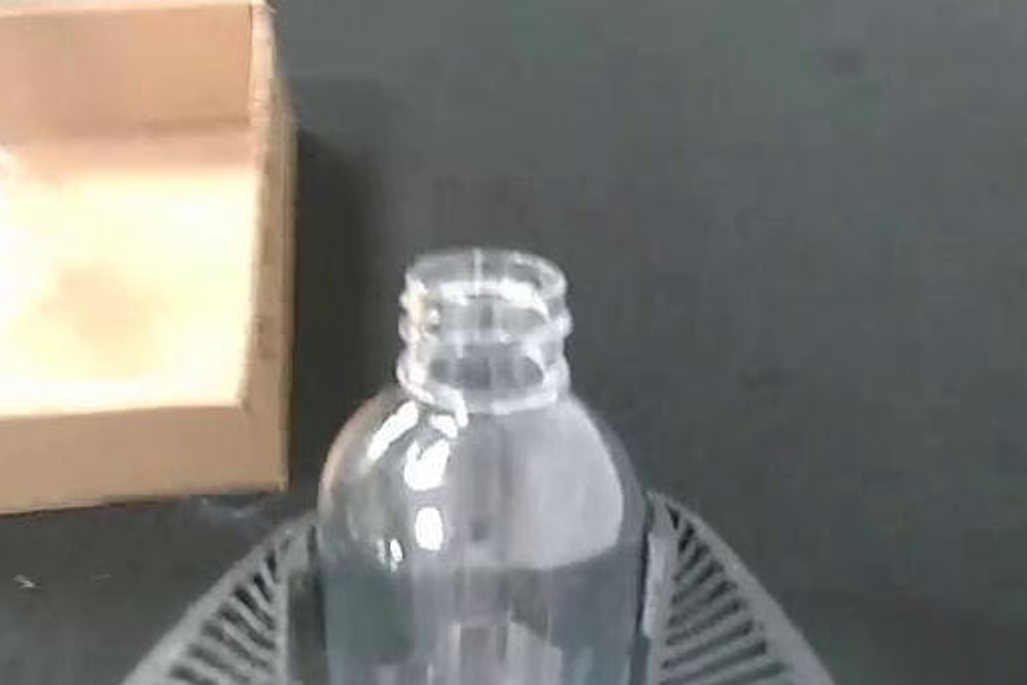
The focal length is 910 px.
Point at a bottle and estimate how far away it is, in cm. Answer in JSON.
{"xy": [481, 523], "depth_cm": 10.1}
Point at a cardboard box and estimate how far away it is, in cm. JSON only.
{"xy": [81, 337], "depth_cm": 27.6}
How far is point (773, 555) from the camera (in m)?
0.240
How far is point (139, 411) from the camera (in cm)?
21.8
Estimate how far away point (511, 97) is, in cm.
32.7
